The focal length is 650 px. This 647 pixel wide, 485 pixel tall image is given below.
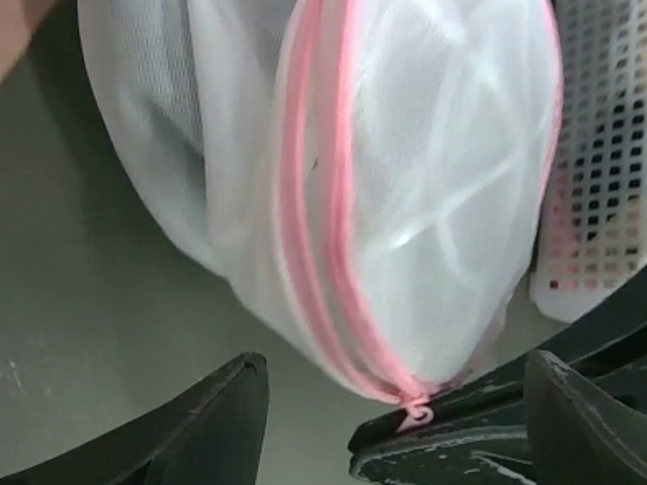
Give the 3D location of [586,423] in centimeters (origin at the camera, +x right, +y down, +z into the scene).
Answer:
(4.0, 2.8, 9.3)

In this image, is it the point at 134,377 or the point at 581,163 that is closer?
the point at 134,377

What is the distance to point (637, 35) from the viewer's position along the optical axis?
0.41 metres

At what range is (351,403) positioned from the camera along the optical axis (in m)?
0.30

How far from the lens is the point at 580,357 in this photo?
0.18 metres

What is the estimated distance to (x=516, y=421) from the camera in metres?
0.18

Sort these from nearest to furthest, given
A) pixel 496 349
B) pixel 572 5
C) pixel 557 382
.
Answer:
1. pixel 557 382
2. pixel 496 349
3. pixel 572 5

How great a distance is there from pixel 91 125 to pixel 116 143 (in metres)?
0.02

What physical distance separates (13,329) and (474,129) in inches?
5.56

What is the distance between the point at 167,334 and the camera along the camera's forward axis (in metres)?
0.22

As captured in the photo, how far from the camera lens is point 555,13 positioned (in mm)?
473

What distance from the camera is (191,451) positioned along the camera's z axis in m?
0.10

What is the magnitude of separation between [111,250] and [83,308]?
2.0cm

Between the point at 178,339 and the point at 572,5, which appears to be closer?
the point at 178,339

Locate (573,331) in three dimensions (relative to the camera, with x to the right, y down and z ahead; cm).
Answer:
(7.7, 2.7, 19.1)

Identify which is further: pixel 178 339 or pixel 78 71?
pixel 178 339

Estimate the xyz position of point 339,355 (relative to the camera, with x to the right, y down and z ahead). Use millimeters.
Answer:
(4, 29, 164)

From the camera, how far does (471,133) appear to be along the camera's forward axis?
18.0 cm

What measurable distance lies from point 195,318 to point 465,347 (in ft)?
0.32

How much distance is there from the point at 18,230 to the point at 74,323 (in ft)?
0.10

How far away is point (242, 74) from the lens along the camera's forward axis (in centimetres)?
16.6

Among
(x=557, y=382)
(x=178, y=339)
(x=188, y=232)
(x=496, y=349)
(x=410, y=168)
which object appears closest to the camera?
(x=557, y=382)

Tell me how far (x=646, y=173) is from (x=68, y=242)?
332 mm
